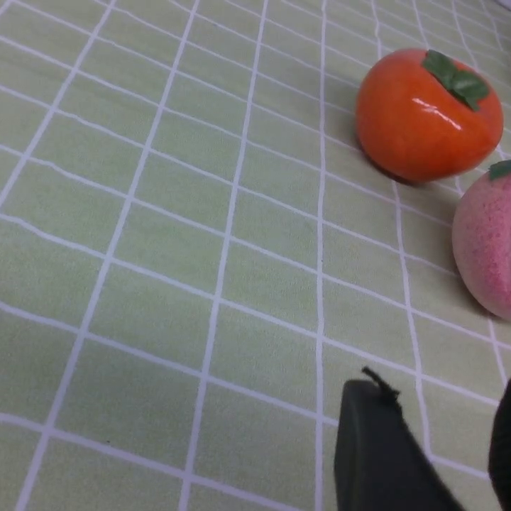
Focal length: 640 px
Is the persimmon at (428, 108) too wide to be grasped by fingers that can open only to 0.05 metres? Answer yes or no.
Yes
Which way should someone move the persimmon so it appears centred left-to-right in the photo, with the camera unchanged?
left
